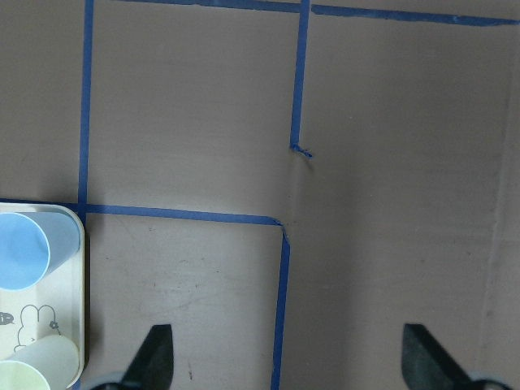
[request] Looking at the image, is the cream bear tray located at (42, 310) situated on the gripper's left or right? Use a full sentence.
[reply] Horizontally, the cream bear tray is offset from the gripper to the left.
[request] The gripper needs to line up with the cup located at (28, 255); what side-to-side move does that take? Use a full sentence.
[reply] The left-right offset of the cup located at (28, 255) with respect to the end effector is 275 millimetres left.
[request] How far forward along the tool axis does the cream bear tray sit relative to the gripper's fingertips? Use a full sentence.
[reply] The approach depth from the fingertips to the cream bear tray is about 282 millimetres.
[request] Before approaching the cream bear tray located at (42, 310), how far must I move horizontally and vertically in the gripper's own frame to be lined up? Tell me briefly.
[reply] The gripper should go 277 millimetres left and 111 millimetres down.
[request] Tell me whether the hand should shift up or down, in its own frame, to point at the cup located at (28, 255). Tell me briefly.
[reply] You'd move down.
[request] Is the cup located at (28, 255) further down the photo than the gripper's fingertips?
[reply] No.
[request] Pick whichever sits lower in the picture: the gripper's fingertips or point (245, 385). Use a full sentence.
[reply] Point (245, 385) is lower in the picture.
